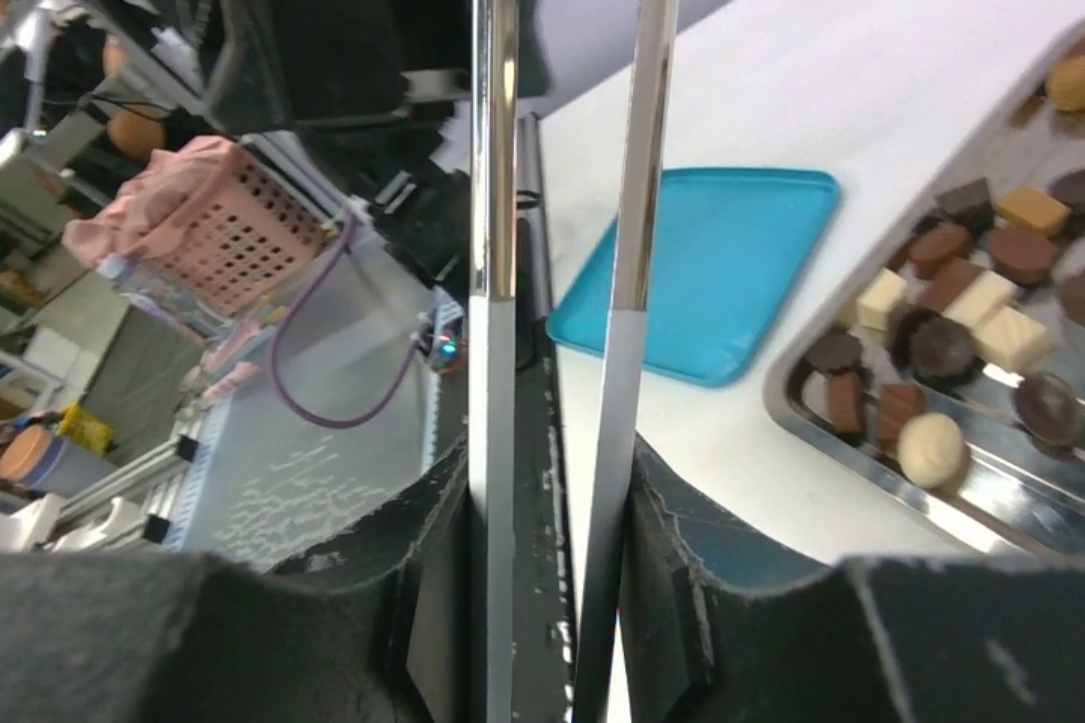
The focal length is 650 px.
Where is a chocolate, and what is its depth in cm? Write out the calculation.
Location: (1045, 399)
Edges: (1028, 431), (1071, 389)
Span in pixels = sqrt((1071 - 1028)**2 + (431 - 389)**2) = 60 px
Real span ~ 2.6 cm
Distance = focal length * real span / span in pixels = 650 * 2.6 / 60 = 28.2 cm
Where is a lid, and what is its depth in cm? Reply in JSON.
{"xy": [24, 452], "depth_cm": 270.9}
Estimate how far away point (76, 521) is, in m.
0.84
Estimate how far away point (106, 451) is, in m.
3.17
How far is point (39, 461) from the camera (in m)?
2.65
